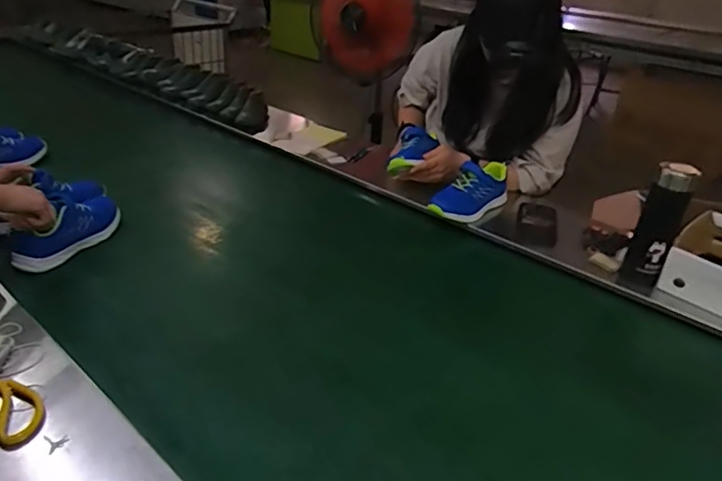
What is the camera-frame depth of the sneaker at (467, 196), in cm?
124.0
